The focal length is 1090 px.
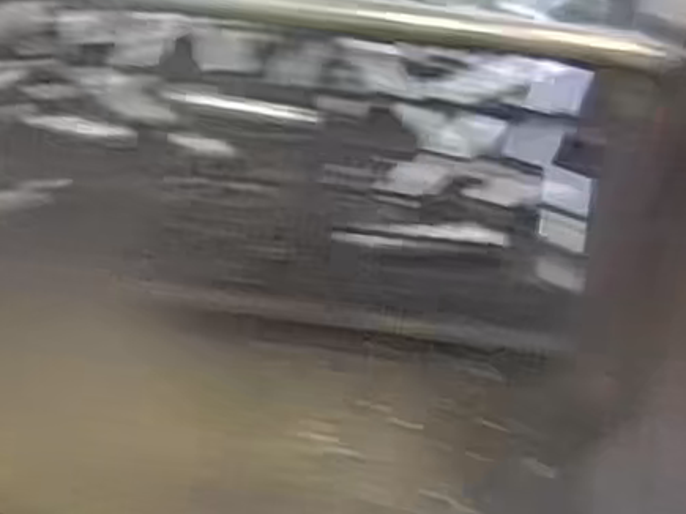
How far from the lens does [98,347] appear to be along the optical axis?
1473 mm

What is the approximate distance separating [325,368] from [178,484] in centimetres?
26.4

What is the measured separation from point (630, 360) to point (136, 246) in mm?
680

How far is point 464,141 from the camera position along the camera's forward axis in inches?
60.54

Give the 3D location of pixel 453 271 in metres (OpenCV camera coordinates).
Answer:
(0.151, 0.022, 1.496)

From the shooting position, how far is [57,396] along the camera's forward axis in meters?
1.45

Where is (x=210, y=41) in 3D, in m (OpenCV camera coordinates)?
(-0.187, -0.301, 1.598)

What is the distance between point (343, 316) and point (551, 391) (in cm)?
31.1

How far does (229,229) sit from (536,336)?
0.45m

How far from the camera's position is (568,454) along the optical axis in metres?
1.42

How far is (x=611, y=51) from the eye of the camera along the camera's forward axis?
3.474 ft

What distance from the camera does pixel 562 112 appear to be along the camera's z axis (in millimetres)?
1490

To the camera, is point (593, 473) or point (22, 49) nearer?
point (593, 473)

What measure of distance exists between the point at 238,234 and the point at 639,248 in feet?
1.80

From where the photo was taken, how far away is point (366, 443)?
1.52 meters

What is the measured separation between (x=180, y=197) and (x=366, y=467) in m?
0.46

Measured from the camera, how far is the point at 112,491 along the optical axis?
1.44 meters

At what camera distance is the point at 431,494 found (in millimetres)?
1499

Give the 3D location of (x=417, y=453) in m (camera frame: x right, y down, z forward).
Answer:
(0.104, 0.276, 1.505)
